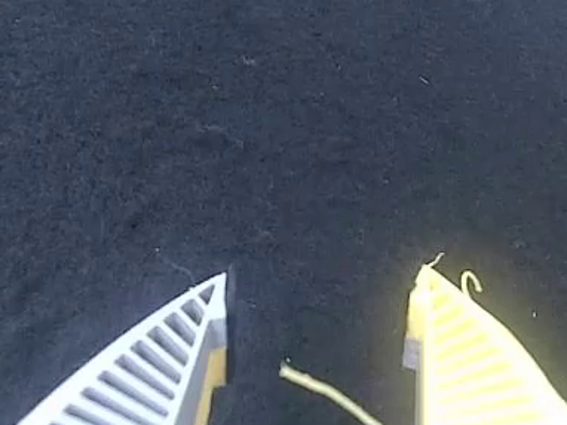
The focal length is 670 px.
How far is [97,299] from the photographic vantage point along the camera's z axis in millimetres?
190

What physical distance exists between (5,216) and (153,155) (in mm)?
47

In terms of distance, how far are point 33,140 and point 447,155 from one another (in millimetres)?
138

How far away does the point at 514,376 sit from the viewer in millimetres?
103

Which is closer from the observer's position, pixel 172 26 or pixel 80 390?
pixel 80 390

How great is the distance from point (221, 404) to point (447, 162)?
11.5 cm

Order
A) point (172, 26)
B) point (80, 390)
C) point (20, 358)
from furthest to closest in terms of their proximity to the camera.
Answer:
point (172, 26) → point (20, 358) → point (80, 390)

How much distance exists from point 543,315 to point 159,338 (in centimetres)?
14.3

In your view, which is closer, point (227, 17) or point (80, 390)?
point (80, 390)

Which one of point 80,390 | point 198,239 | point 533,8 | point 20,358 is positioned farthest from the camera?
point 533,8

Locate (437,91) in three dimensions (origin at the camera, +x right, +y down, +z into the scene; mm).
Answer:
(58, -46, 253)

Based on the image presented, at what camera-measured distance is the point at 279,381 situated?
0.189 m

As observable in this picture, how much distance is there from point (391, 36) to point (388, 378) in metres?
0.136

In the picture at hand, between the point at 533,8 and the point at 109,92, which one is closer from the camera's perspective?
the point at 109,92

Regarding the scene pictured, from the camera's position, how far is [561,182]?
0.796ft

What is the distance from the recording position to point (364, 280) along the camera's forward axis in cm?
20.9

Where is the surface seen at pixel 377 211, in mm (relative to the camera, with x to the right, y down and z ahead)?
(31, 0, 222)

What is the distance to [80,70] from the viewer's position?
8.97 inches

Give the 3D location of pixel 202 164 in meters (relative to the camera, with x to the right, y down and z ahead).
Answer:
(-0.026, -0.016, 0.218)

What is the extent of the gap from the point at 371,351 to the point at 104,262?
0.267ft

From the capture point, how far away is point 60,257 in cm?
19.4

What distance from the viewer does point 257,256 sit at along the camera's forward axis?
206 mm

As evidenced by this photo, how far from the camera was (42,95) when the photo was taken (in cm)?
22.0
